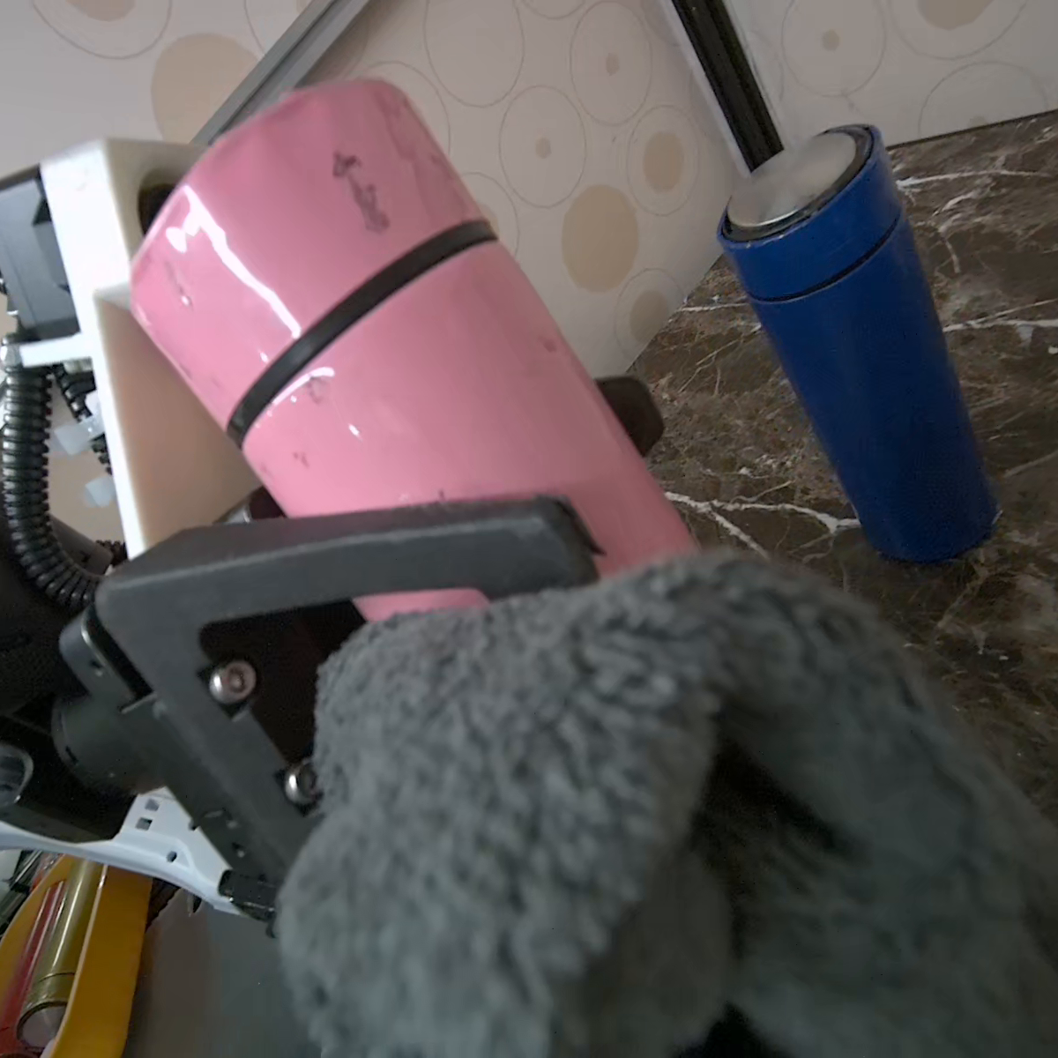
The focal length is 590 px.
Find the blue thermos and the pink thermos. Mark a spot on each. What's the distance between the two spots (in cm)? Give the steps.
Blue thermos: at (858, 367), depth ≈ 26.5 cm
Pink thermos: at (390, 349), depth ≈ 9.0 cm
Gap in the image plane ≈ 19.0 cm
Depth gap = 26.5 − 9.0 = 17.5 cm
Total distance = √(gap in the image plane² + depth gap²) = √(19.0² + 17.5²) = 25.8 cm
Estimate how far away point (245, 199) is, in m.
0.086
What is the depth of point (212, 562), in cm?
9.2
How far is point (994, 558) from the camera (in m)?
0.319
